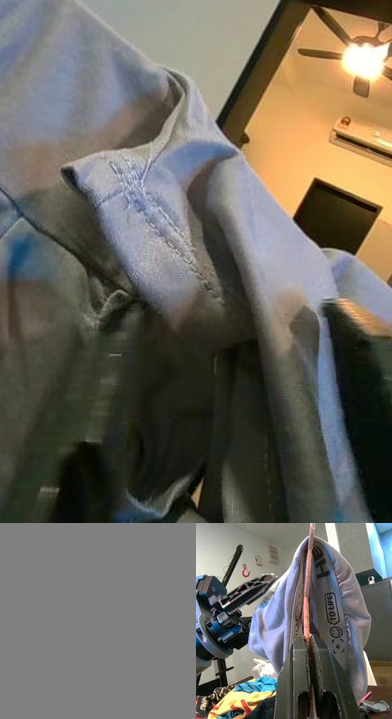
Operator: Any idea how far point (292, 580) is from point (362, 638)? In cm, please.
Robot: 9.3 centimeters
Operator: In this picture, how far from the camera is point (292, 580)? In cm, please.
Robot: 13.9 centimeters
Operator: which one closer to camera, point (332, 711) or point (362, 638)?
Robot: Point (332, 711)
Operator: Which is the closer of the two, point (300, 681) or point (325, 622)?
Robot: Point (300, 681)
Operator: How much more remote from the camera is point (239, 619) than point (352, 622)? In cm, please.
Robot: 5.8 centimeters
